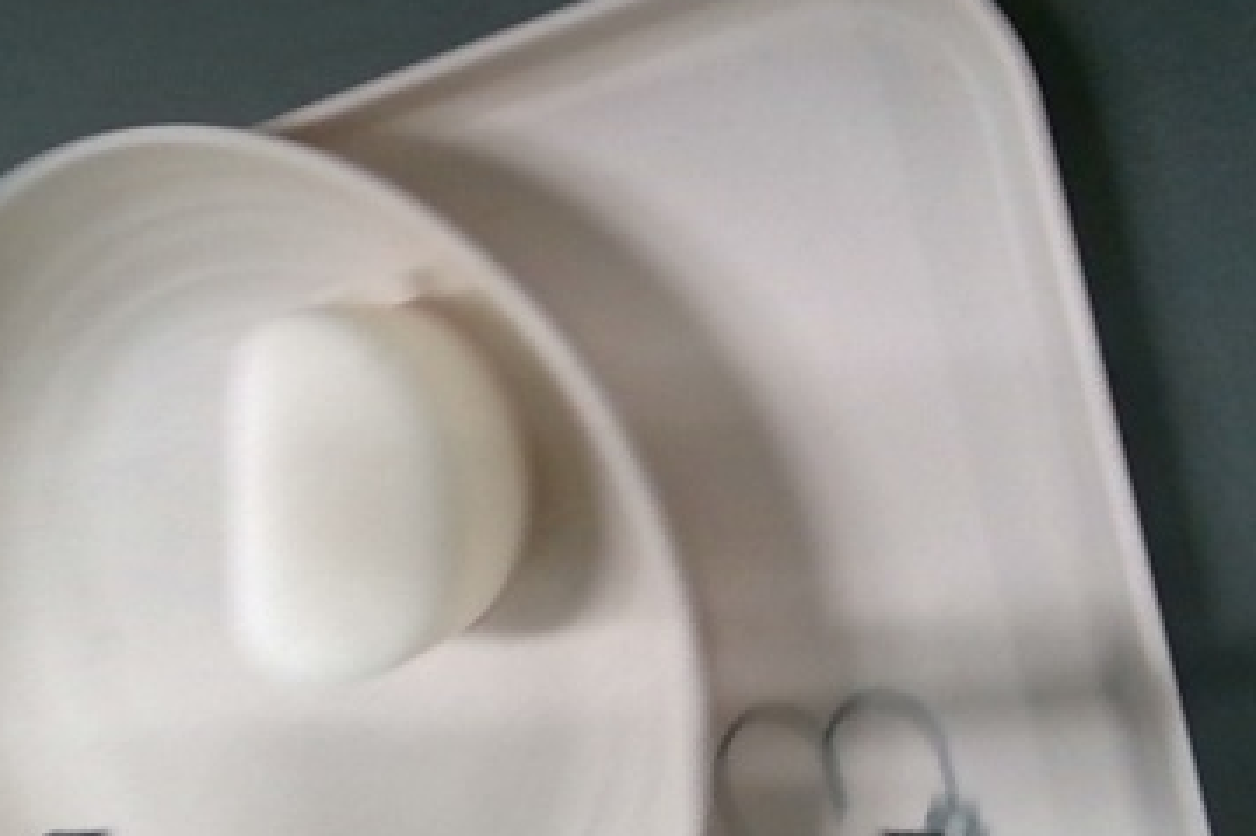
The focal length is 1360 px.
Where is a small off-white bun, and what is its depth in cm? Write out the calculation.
Pixel: (376, 533)
Edges: (377, 309), (377, 673)
Apparent size = 673 − 309 = 364 px
Real size ≈ 6.1 cm
Depth = focal length × real size / apparent size = 1360 × 6.1 / 364 = 22.8 cm
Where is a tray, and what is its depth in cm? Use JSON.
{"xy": [764, 173], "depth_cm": 21.9}
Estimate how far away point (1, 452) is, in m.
0.291
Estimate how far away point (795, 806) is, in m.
0.234
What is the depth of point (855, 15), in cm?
20.9
